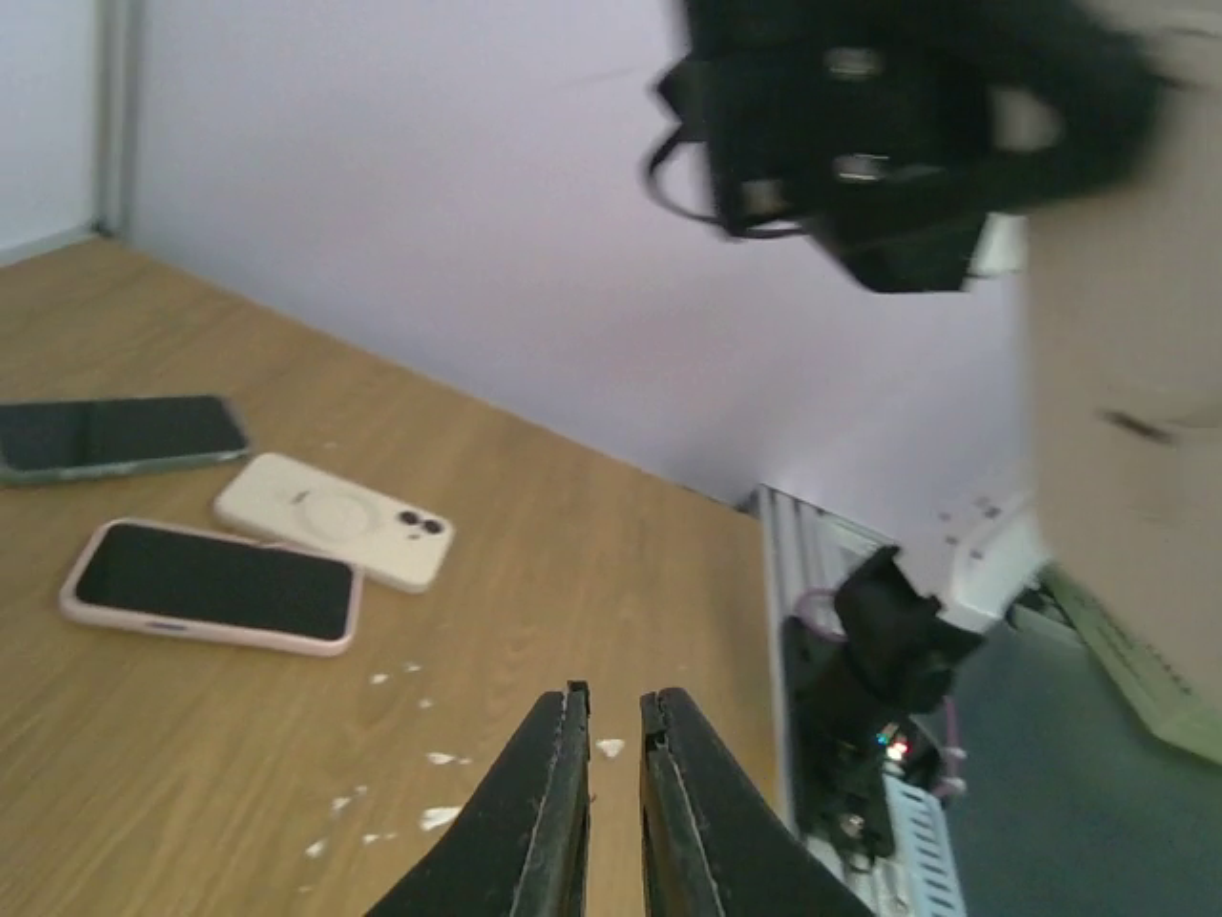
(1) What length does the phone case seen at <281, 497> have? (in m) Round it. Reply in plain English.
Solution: 0.15 m, roughly.
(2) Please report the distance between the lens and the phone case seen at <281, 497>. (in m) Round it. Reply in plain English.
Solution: The depth is 0.51 m.
